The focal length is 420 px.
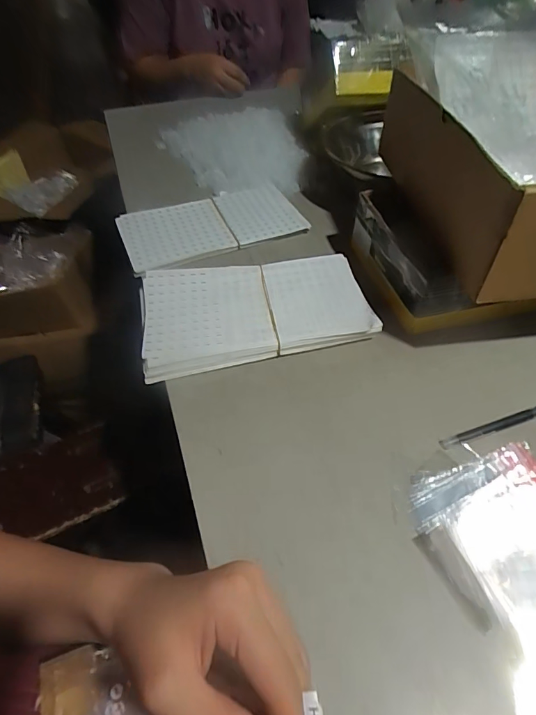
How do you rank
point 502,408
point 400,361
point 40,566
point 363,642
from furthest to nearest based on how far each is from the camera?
point 400,361 > point 502,408 > point 40,566 > point 363,642

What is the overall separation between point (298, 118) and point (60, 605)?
3.167ft

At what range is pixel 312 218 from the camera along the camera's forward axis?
0.62 metres

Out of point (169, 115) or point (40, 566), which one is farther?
point (169, 115)

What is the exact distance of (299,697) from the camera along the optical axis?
20.4 centimetres

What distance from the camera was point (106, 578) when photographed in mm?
278

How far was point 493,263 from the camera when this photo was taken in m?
0.33

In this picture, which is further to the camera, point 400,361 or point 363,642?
point 400,361

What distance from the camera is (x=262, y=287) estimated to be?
47.0 cm

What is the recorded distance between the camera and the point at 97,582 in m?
0.28

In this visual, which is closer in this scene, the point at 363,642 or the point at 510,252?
the point at 363,642

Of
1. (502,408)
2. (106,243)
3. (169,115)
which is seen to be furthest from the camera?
(106,243)

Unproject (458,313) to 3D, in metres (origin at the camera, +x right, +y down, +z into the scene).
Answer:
(0.195, -0.045, 0.426)

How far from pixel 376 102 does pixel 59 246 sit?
37.08 inches

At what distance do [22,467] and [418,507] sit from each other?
637mm

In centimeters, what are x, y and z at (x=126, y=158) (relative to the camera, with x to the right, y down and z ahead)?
(-32.0, -44.8, 94.1)

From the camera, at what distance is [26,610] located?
0.967 feet

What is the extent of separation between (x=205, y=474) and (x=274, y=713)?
17.4 centimetres

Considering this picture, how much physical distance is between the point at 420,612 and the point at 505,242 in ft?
0.89

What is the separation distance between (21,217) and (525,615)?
143.9 cm

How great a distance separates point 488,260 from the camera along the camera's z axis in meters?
0.33

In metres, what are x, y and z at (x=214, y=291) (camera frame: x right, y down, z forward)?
(-0.061, -0.075, 0.475)

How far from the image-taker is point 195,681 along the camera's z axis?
200mm
